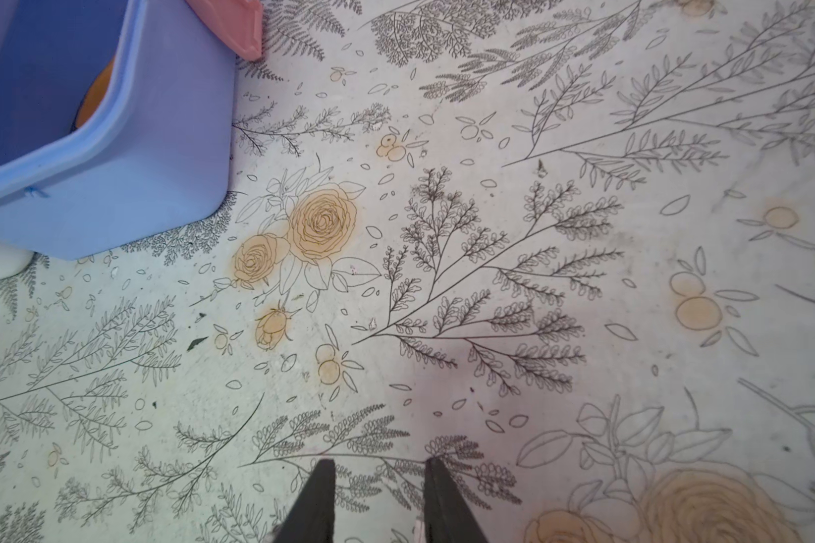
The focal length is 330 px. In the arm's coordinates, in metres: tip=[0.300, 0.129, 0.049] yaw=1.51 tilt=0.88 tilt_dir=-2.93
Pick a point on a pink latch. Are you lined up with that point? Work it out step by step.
Pink latch: pixel (231, 26)
Where the gripper would land if it went straight down: (405, 465)
Error right in the picture ≈ -0.093 m
Error up in the picture ≈ 0.229 m
Picture right, in the arm's axes = (cos(yaw), sin(yaw)) = (cos(1.51), sin(1.51)) = (0.061, 0.998)
Picture up, in the arm's axes = (-sin(yaw), cos(yaw)) = (-0.998, 0.061)
Move = error right * picture right + error up * picture up = -0.093 * (0.061, 0.998) + 0.229 * (-0.998, 0.061) = (-0.234, -0.079) m
New position = tip + move = (0.300, 0.129) + (-0.234, -0.079) = (0.066, 0.050) m
Length of the move = sqrt((-0.234)^2 + (-0.079)^2) = 0.247 m
Lined up (within 0.02 m)? 0.247 >= 0.02, so no
